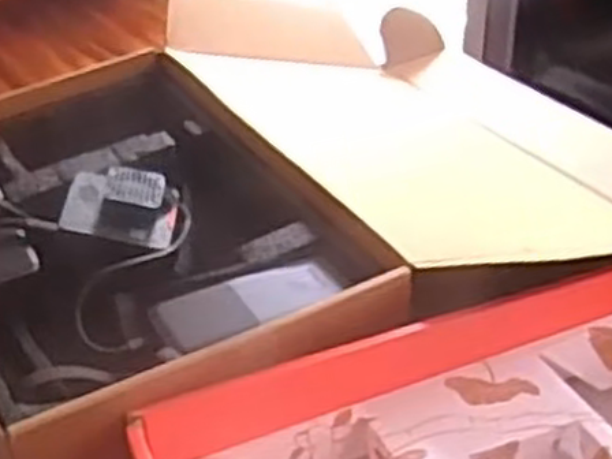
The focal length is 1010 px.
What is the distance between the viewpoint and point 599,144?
0.88 metres

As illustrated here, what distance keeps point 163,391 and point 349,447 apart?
0.11 metres

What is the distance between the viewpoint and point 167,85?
835 millimetres

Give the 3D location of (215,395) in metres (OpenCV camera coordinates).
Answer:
(-0.051, 0.093, 0.575)

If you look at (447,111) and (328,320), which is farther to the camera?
(447,111)

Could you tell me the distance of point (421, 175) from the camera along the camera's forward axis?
84.9 cm

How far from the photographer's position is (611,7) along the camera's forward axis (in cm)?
205.1

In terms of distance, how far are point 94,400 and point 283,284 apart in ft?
0.52

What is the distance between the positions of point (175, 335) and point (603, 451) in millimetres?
241

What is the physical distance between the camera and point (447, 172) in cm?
85.5

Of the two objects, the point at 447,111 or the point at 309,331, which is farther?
the point at 447,111

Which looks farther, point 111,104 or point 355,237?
point 111,104

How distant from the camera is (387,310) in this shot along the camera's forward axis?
618 millimetres

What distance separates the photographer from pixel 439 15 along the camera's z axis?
2564mm

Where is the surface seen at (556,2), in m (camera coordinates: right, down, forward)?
(0.516, -0.472, 2.134)

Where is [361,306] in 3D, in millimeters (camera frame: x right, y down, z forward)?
(32, 45, 610)

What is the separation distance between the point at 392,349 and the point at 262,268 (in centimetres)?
11.2

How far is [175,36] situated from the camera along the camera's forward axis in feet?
2.91

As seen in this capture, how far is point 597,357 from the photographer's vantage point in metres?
0.64

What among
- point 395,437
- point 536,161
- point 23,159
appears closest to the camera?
point 395,437

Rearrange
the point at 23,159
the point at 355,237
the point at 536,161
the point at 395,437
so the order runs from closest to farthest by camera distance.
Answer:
1. the point at 395,437
2. the point at 355,237
3. the point at 23,159
4. the point at 536,161

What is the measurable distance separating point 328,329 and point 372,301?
33 mm

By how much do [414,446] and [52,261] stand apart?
0.897 feet
